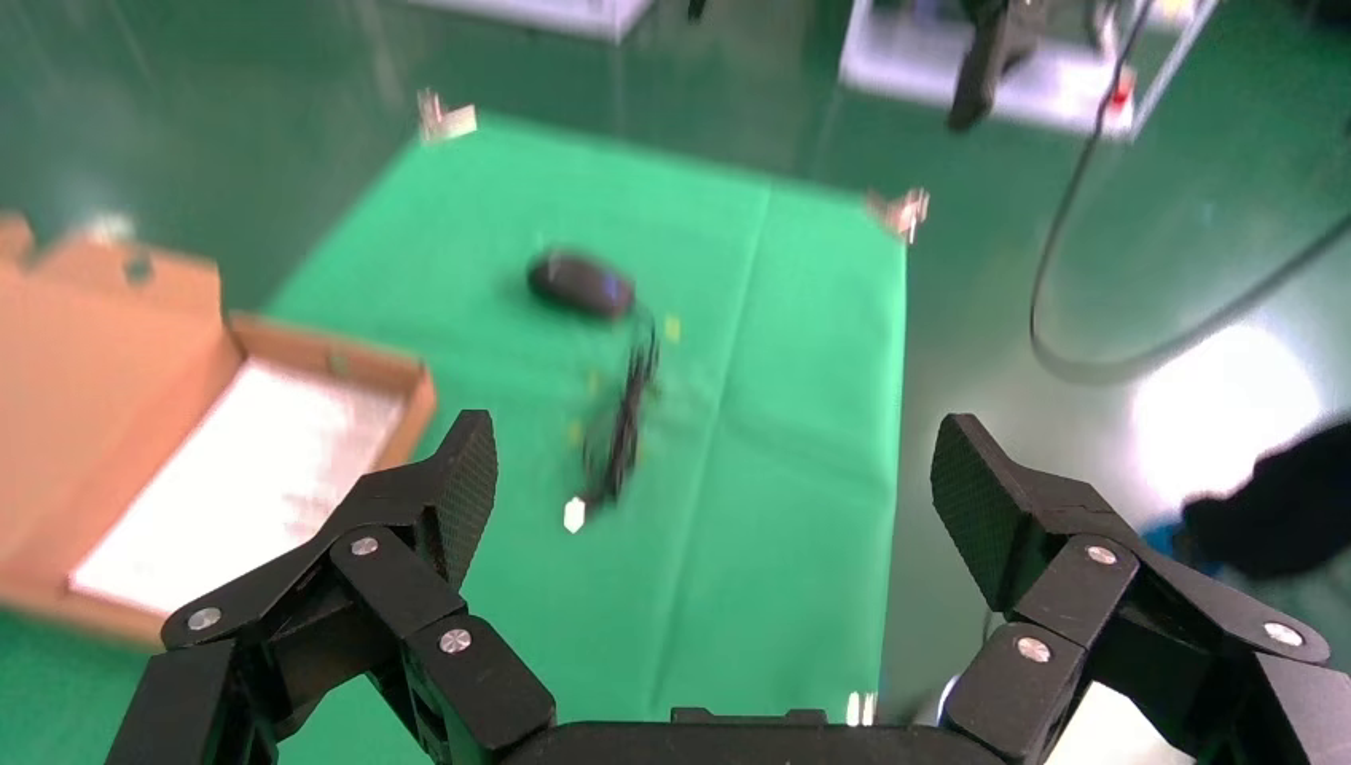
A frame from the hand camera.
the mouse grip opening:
50 mm
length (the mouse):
96 mm
